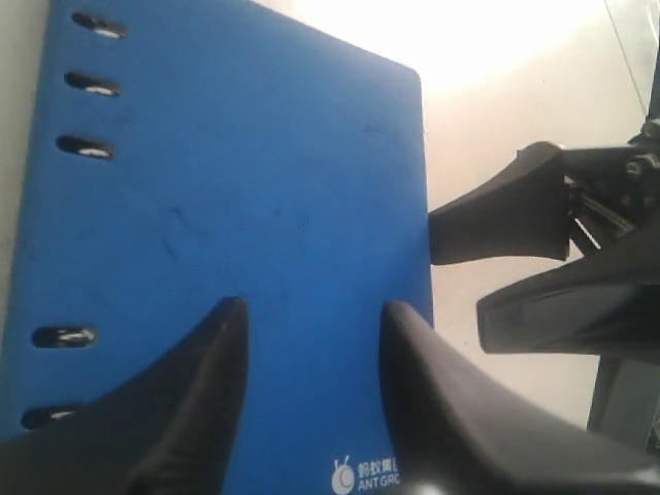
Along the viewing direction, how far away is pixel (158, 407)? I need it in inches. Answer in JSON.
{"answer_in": 2.7}

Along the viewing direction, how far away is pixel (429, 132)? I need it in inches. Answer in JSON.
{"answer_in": 12.8}

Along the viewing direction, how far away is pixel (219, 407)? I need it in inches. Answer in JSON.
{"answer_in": 3.5}

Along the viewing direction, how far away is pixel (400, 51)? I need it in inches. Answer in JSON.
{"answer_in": 12.4}

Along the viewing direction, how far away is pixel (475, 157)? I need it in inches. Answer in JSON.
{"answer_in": 14.5}

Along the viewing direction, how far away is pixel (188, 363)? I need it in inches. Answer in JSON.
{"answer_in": 3.3}

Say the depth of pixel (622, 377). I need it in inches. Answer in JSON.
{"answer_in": 19.7}

